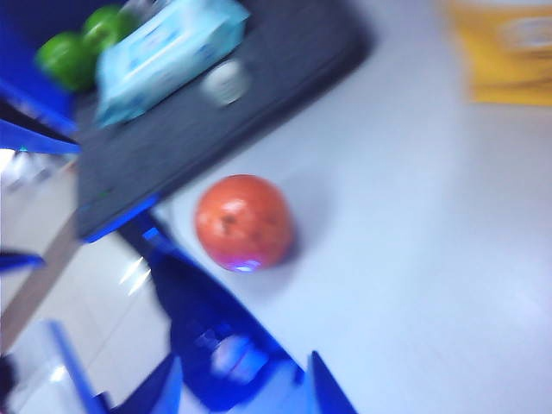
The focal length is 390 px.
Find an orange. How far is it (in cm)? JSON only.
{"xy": [243, 222], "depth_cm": 28.2}
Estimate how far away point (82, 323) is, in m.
1.844
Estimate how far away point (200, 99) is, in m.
0.460
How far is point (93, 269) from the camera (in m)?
1.972
